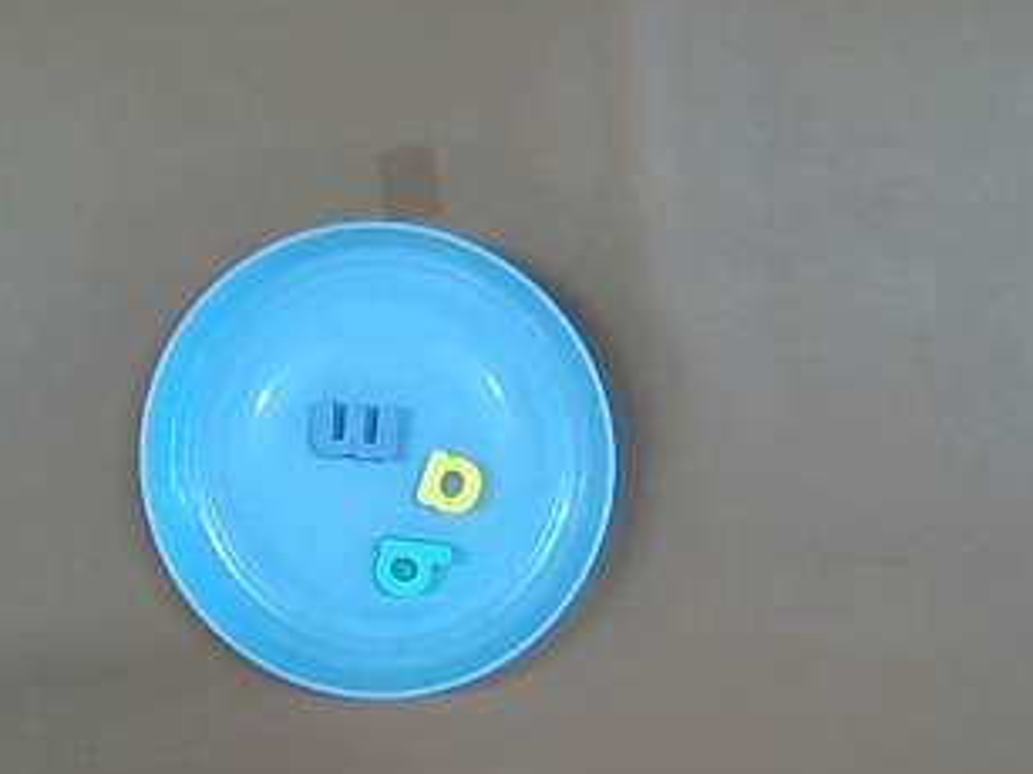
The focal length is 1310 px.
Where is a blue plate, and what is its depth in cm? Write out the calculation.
Location: (237, 570)
Endpoints: (139, 461), (617, 461)
Span in the image = 617 - 139 = 478 px
Physical span ≈ 19.9 cm
Distance = focal length · physical span / span in the image = 1310 · 19.9 / 478 = 54.5 cm
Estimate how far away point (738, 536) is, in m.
0.567
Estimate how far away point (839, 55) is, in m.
0.542
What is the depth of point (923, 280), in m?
0.553
